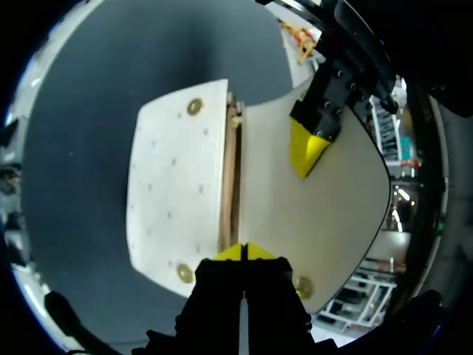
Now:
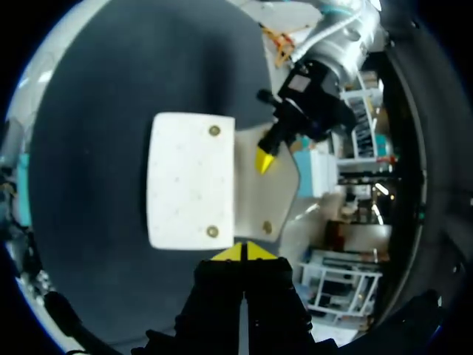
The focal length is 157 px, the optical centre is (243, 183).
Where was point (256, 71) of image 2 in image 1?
[273, 60]
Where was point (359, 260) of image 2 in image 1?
[375, 269]
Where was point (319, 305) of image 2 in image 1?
[330, 311]
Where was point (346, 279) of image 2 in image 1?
[361, 287]
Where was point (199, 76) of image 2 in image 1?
[201, 63]
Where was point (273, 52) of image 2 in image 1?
[295, 48]
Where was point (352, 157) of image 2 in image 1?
hidden
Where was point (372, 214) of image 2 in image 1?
[392, 220]
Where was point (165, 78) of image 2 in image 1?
[159, 66]
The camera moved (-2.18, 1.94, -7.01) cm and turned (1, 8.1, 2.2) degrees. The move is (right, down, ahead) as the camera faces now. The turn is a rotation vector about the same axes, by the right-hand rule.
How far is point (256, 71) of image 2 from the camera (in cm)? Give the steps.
Same point in image 1: (273, 60)
Lens distortion: too large to triangulate
Estimated depth ~ 47.4 cm
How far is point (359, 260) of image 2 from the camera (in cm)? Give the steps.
Same point in image 1: (375, 269)
Lens distortion: too large to triangulate
Estimated depth ~ 198.7 cm
